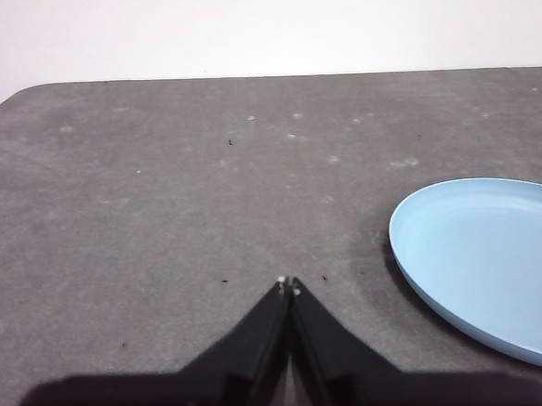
- pixel of the plate: [491, 263]
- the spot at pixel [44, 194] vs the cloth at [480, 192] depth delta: Not visible.
- the spot at pixel [158, 202] z-depth: 40 centimetres.
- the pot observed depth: No pot visible.
- the spot at pixel [279, 363] camera distance: 10 centimetres.
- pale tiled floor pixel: Not in the image.
